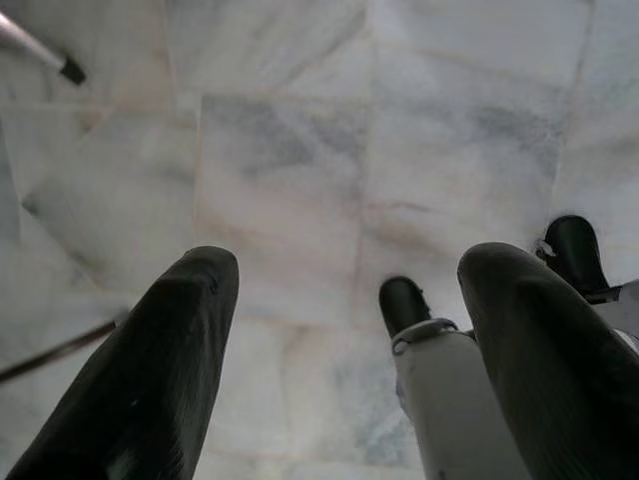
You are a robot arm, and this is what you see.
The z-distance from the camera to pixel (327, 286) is 26 in.
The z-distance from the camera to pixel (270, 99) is 25 in.
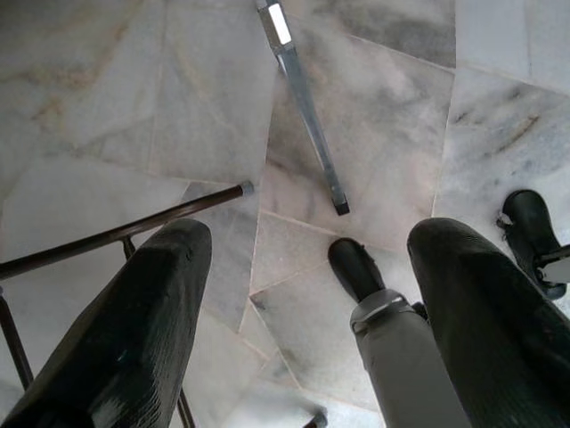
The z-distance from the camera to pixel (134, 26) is 27 in.
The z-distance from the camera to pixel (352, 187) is 26 in.
